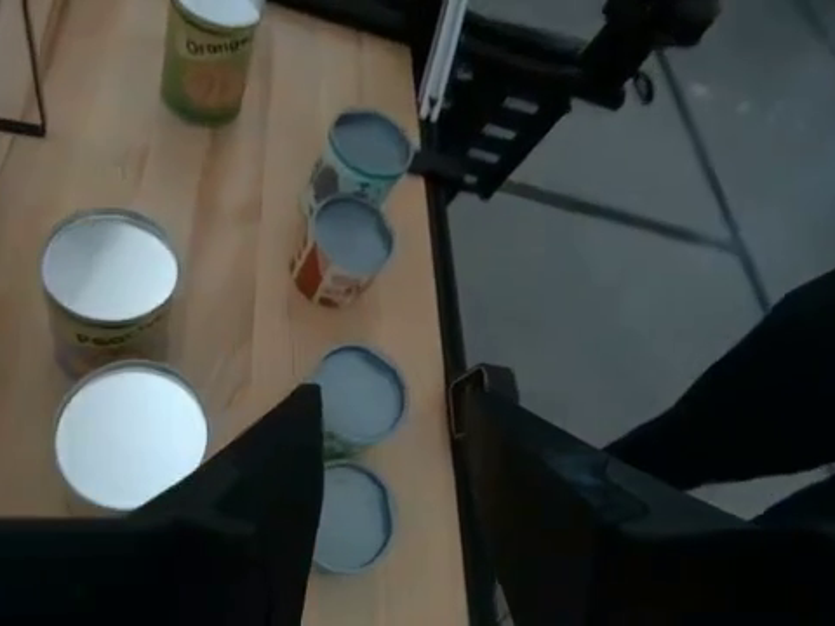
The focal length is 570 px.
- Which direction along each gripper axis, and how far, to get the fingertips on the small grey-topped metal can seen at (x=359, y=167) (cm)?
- Approximately 0 cm to the left, 2 cm up and 31 cm forward.
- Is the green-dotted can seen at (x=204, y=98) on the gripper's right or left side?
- My answer: left.
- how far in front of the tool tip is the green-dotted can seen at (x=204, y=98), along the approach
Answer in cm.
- Roughly 38 cm.
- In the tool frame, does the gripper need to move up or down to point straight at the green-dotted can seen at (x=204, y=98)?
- To aim directly at the green-dotted can seen at (x=204, y=98), the end effector must shift, in its own frame, up.
